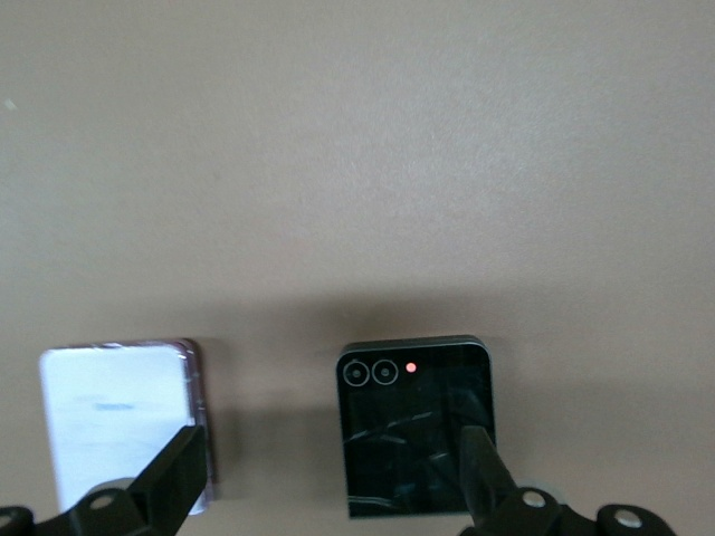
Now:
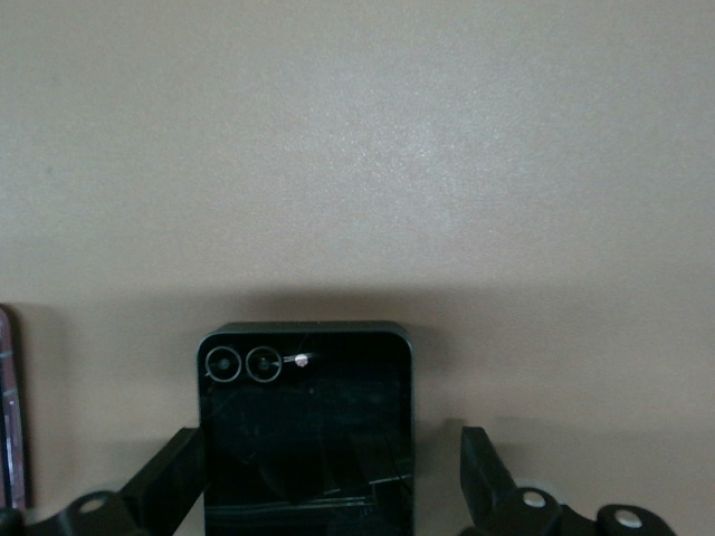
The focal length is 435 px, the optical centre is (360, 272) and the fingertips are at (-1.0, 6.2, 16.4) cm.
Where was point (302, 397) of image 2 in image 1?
[413, 394]
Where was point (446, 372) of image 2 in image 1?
[505, 356]
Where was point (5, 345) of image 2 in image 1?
[193, 368]
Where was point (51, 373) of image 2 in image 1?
[224, 387]
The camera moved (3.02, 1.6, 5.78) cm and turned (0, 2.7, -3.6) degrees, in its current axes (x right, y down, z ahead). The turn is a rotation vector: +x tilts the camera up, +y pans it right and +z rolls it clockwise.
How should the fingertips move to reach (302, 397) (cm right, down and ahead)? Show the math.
In image 1: (413, 394)
Lens distortion: small
Corrected for the turn = (413, 394) rotated by (0, -2.7, 3.6) degrees = (385, 396)
Parallax in x = 385 - 302 = 83 px
Pixels from centre = 385 - 360 = 25 px
Depth = (focal length * move right - pixels from centre * move ahead) / parallax = (435 * 3.02 - 25 * 5.78) / 83 = (1313.7 - 144.5) / 83 = 1169.2 / 83 = 14.1 cm
Right of the camera = (x - centre x) * depth / focal length = (302 - 360) * 14.1 / 435 = -1.9 cm
Down from the camera = (y - centre y) * depth / focal length = (397 - 272) * 14.1 / 435 = 4.1 cm
Offset = (right, down, depth) - fingertips = (-1.9, 4.1, 14.1) - (-1.0, 6.2, 16.4) = (-0.9, -2.1, -2.3) cm
Would closing now pinch that exact spot? no
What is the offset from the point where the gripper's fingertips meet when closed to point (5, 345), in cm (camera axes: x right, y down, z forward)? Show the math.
In image 1: (193, 368)
Lens distortion: small
Corrected for the turn = (193, 368) rotated by (0, -2.7, 3.6) degrees = (163, 358)
Parallax in x = 163 - 5 = 158 px
Pixels from centre = 163 - 360 = -197 px
Depth = (focal length * move right - pixels from centre * move ahead) / parallax = (435 * 3.02 - (-197) * 5.78) / 158 = (1313.7 - (-1138.66)) / 158 = 2452.36 / 158 = 15.5 cm
Right of the camera: about -12.9 cm
Down from the camera: about 2.6 cm
Offset = (right, down, depth) - fingertips = (-12.9, 2.6, 15.5) - (-1.0, 6.2, 16.4) = (-11.9, -3.6, -0.9) cm
Would closing now pinch that exact spot? no
